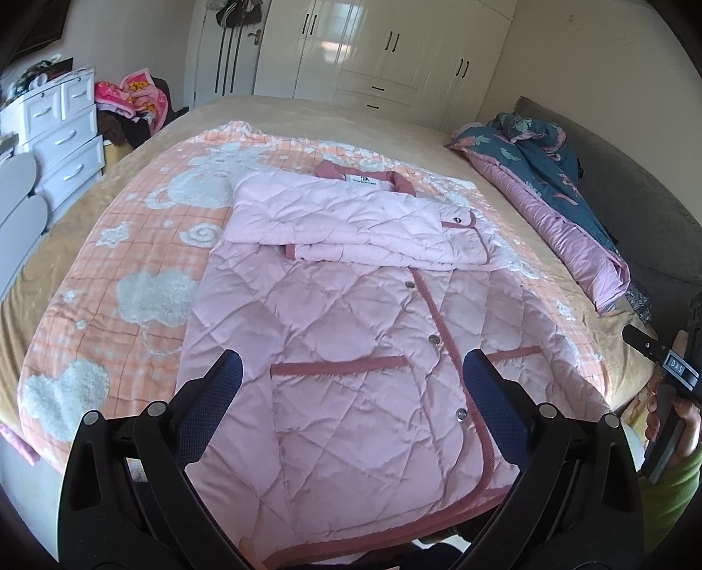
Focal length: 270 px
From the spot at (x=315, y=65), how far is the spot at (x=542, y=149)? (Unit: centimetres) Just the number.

208.4

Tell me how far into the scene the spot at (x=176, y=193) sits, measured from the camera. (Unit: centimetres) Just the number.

43.3

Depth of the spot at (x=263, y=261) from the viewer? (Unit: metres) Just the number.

0.334

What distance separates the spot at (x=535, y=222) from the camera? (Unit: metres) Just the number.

0.812

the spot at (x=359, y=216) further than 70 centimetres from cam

nope

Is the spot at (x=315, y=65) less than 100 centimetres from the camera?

nope

